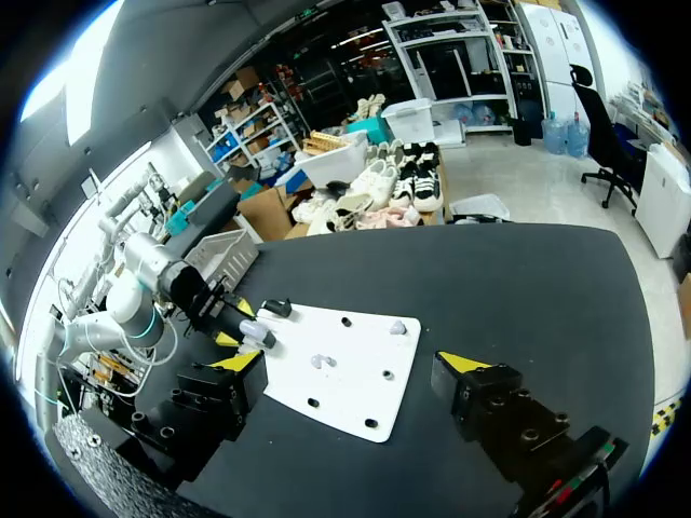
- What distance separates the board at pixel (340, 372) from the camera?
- The board at pixel (340, 372) sits about 0.27 meters away.
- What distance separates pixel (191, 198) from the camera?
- Pixel (191, 198) sits about 2.79 meters away.
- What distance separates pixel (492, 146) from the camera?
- Pixel (492, 146) sits about 1.95 meters away.
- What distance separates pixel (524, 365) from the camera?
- Pixel (524, 365) sits about 0.18 meters away.
